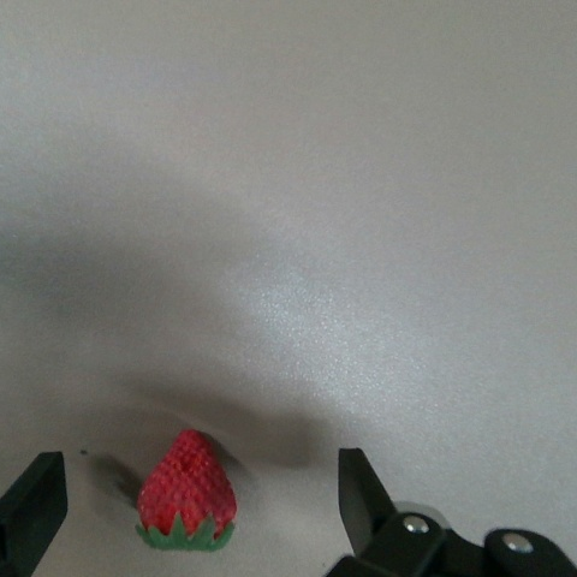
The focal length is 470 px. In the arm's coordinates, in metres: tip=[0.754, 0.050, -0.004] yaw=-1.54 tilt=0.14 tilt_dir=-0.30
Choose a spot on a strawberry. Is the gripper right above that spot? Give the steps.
Strawberry: at (186, 501)
Going straight down, the gripper lands at: (203, 459)
Gap right in the image ≈ -0.005 m
Gap up in the image ≈ -0.005 m
Image right, in the arm's axes = (cos(yaw), sin(yaw)) = (cos(-1.54), sin(-1.54)) = (0.031, -1.000)
Image up, in the arm's axes = (-sin(yaw), cos(yaw)) = (1.000, 0.031)
Move = gap right · image right + gap up · image up = -0.005 · (0.031, -1.000) + (-0.005) · (1.000, 0.031) = (-0.005, 0.005) m
Goal = tip + move = (0.754, 0.050) + (-0.005, 0.005) = (0.749, 0.055) m
Length of the move = √((-0.005)² + 0.005²) = 0.007 m
Lined up (within 0.02 m)? 0.007 < 0.02, so yes
